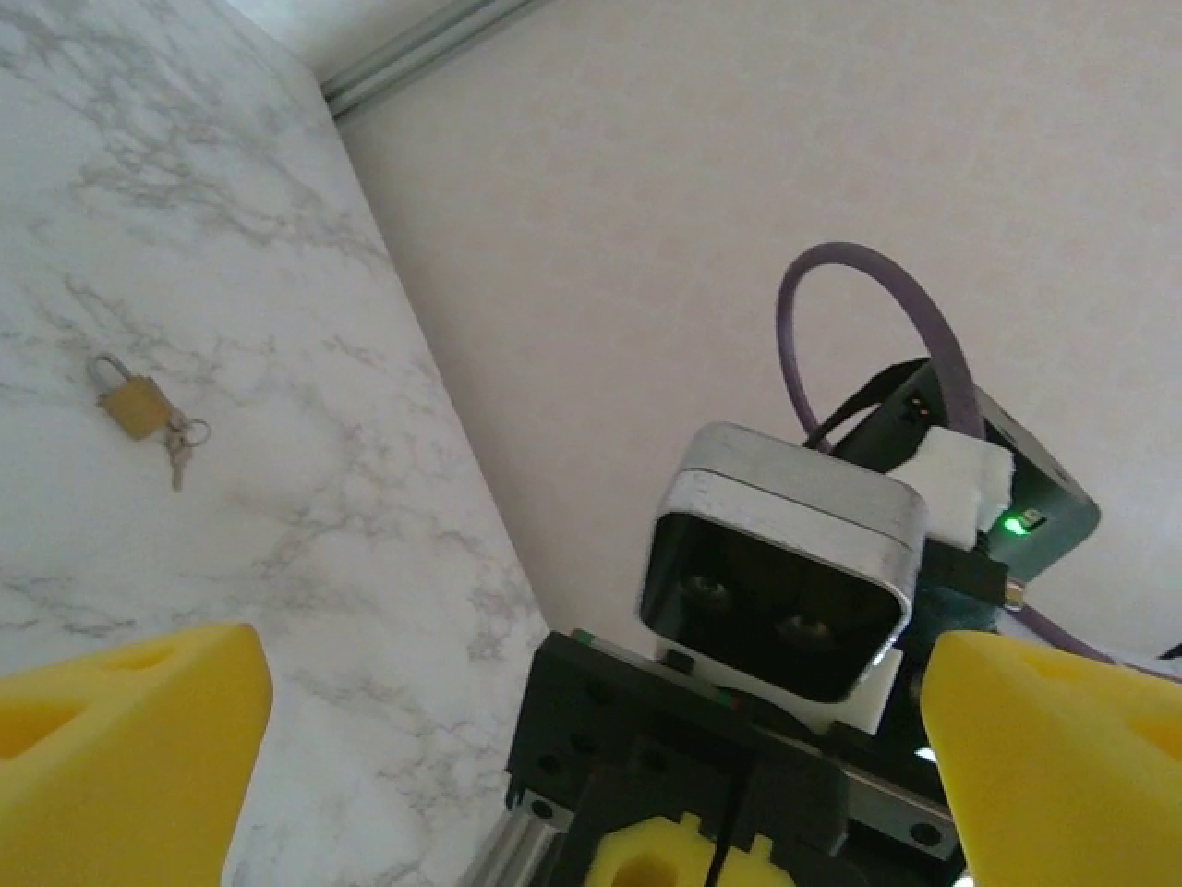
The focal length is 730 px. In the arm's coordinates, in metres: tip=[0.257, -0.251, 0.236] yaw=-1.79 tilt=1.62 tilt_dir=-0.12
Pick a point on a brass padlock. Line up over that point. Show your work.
Brass padlock: pixel (130, 401)
Spot straight below the gripper: left of the image
Gap right in the image ≈ -0.058 m, after correcting for the viewing angle (in raw pixels, the point is right of the landing spot)
Gap up in the image ≈ 0.234 m
Image right, in the arm's axes = (cos(yaw), sin(yaw)) = (cos(-1.79), sin(-1.79)) = (-0.217, -0.976)
Image up, in the arm's axes = (-sin(yaw), cos(yaw)) = (0.976, -0.217)
Move = gap right · image right + gap up · image up = -0.058 · (-0.217, -0.976) + 0.234 · (0.976, -0.217) = (0.241, 0.006) m
Target = tip + move = (0.257, -0.251) + (0.241, 0.006) = (0.498, -0.245) m
Length of the move = √(0.241² + 0.006²) = 0.241 m
Lined up before the move (within 0.02 m)? 0.241 ≥ 0.02, so no
